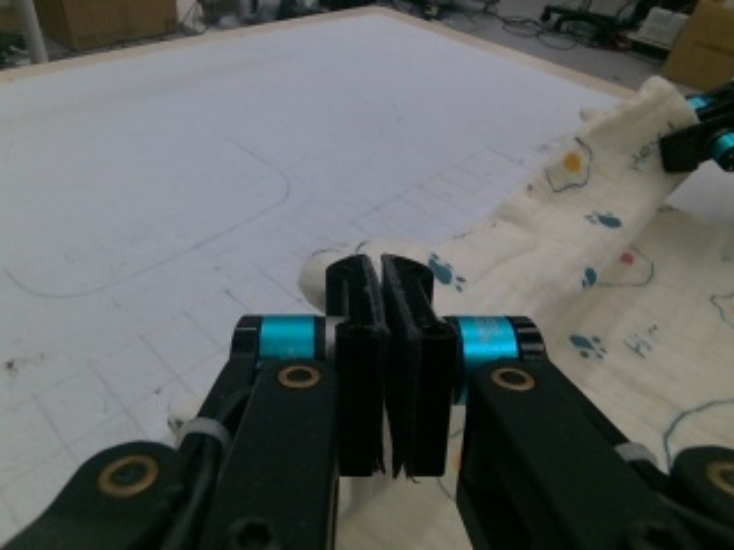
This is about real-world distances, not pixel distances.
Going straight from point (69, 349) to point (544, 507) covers 7 inches.
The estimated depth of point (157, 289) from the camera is 8 inches.
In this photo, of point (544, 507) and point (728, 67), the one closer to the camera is point (544, 507).
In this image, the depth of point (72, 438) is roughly 6 inches.
